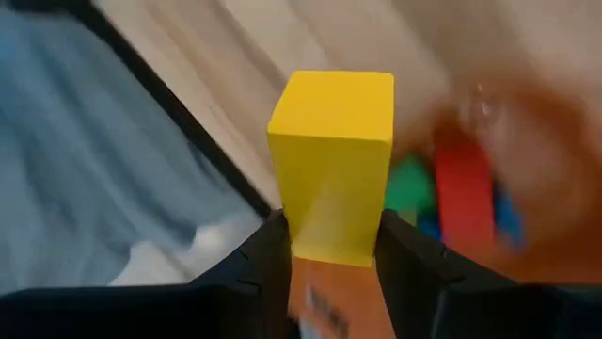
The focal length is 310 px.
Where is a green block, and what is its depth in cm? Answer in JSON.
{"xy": [410, 196], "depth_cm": 20.7}
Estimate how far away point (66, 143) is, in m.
0.364
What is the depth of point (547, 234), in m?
0.211
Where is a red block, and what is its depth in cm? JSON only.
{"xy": [465, 185], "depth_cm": 18.5}
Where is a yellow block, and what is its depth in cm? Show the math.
Pixel: (331, 123)
Edges: (273, 163), (388, 170)
Apparent span = √((388 - 273)² + (170 - 163)²) = 115 px
Actual span ≈ 2.9 cm
Depth = focal length · actual span / apparent span = 310 · 2.9 / 115 = 7.8 cm
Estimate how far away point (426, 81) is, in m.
0.208
